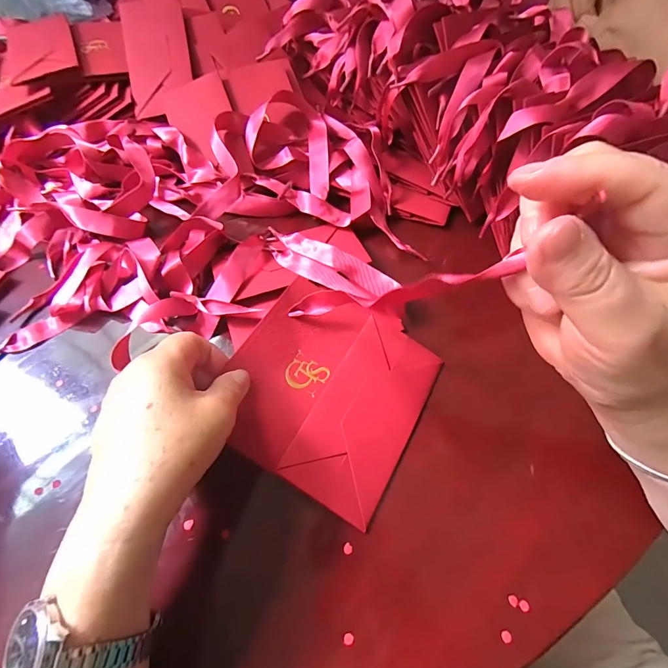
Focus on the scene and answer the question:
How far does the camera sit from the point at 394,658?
0.694 ft

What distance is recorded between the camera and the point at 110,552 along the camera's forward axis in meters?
0.159

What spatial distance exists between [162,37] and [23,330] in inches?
13.93

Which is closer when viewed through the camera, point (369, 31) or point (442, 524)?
point (442, 524)

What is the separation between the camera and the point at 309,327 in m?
0.289

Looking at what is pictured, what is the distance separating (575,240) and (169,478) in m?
0.191

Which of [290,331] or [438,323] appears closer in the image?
[290,331]

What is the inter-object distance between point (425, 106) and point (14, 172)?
0.413 meters

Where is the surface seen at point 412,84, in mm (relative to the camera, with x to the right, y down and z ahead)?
(72, -229, 331)

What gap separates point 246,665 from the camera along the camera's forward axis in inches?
8.43

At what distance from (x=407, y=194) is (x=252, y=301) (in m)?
0.200

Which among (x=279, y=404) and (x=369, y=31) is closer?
(x=279, y=404)

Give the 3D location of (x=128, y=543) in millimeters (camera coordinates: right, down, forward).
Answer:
(-89, 91, 163)

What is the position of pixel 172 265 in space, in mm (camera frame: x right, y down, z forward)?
(-140, -59, 316)

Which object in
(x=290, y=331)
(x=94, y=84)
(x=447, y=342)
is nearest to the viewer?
(x=290, y=331)

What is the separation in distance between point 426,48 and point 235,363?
345 mm

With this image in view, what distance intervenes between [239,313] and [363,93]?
11.51 inches

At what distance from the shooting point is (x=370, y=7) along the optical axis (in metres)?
0.361

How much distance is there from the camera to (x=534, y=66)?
0.301m

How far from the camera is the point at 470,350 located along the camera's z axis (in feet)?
1.008

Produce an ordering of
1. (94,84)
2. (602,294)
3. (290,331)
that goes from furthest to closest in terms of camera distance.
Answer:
(94,84)
(290,331)
(602,294)

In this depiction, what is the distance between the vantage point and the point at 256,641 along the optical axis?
219 mm

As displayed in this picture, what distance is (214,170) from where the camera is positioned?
378 millimetres
